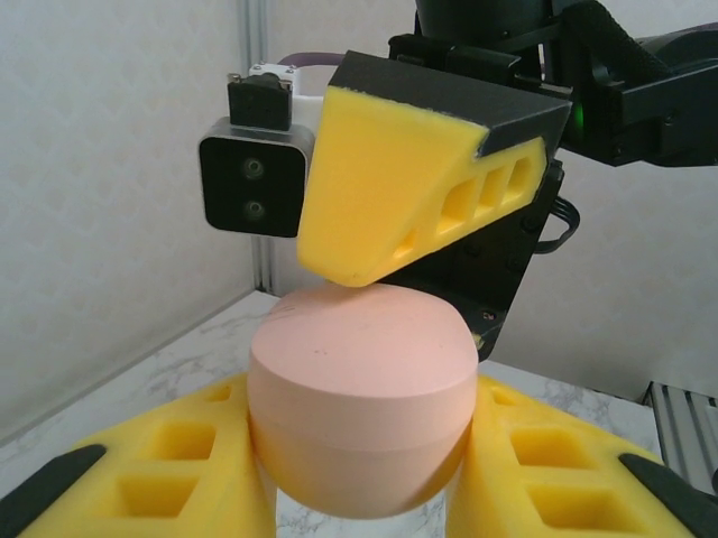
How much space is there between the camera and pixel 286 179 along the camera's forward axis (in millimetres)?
167

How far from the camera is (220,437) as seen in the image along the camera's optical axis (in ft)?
0.202

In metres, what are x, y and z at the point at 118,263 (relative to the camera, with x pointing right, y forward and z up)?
(-0.345, 0.628, 0.006)

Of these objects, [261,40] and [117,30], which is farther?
[261,40]

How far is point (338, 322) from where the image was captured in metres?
0.072

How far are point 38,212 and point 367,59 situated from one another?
0.554m

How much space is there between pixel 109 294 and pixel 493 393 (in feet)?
2.200

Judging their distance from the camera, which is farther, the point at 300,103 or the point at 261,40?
the point at 261,40

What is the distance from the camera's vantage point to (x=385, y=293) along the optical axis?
0.281ft

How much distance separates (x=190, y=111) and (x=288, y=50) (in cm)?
20.6

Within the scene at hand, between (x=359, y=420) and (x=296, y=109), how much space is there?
140 mm

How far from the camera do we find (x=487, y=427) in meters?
0.066

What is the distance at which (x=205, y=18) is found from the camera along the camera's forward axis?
66.4 cm

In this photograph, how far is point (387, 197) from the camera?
80mm

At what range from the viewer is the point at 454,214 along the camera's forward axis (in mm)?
91

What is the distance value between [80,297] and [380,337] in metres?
0.643

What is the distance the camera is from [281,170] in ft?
0.542

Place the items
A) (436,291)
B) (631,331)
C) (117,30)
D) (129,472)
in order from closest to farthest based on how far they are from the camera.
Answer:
1. (129,472)
2. (436,291)
3. (117,30)
4. (631,331)

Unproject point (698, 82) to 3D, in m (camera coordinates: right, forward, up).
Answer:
(0.129, 0.164, 0.070)

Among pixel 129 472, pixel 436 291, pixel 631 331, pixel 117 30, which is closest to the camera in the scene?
pixel 129 472

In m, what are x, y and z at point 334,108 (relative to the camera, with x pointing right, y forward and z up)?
(-0.004, 0.085, 0.031)

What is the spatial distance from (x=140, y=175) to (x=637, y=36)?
685 mm

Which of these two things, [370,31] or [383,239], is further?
[370,31]
